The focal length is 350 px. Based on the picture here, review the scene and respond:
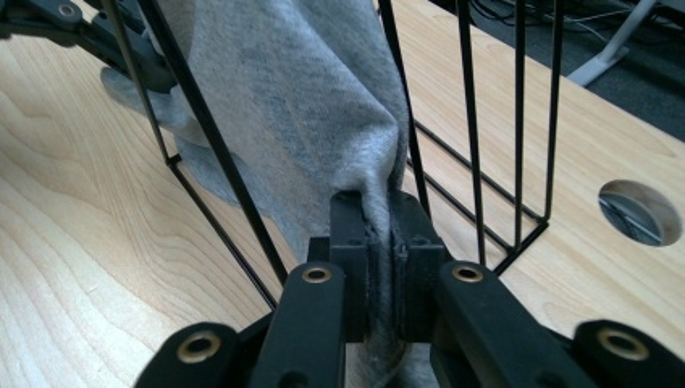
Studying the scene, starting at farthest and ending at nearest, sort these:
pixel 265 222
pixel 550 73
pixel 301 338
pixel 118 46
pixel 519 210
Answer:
pixel 550 73 → pixel 265 222 → pixel 519 210 → pixel 118 46 → pixel 301 338

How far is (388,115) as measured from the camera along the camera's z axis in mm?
94

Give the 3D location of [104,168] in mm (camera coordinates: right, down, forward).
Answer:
(-159, -17, 233)

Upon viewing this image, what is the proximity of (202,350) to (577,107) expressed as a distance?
32.1cm

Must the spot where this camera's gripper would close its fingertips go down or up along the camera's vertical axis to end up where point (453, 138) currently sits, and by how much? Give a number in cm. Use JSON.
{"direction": "up", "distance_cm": 4.7}

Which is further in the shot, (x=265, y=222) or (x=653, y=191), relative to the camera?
(x=653, y=191)

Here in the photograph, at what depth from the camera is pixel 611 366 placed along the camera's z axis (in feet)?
0.168

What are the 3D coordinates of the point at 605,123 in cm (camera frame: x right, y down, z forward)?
(20.5, -5.4, 27.1)

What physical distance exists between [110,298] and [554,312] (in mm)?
240

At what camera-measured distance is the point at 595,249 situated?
21.2 cm

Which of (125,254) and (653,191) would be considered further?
(653,191)

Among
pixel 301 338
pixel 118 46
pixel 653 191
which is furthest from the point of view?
pixel 653 191

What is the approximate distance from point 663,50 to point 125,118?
6.304 ft

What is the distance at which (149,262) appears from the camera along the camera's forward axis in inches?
7.82

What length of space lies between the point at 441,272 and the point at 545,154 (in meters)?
0.227

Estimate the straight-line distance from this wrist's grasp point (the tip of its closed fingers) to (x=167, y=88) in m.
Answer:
0.126

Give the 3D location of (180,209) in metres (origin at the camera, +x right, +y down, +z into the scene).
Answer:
(-0.101, 0.010, 0.218)

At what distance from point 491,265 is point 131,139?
253mm

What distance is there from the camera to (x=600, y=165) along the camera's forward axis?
24.9cm

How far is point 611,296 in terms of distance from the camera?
19.6 centimetres

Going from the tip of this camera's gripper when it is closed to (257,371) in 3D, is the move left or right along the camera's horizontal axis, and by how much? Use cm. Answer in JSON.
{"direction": "left", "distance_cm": 2.1}

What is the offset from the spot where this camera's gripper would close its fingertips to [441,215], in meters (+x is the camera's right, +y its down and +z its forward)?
(0.054, 0.007, 0.109)

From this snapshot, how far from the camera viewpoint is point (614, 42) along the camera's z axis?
1.246 metres

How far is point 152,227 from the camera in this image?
211 millimetres

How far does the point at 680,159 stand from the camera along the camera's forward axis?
0.831 feet

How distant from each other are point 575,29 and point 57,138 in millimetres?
1818

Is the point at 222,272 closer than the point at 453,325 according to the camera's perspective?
No
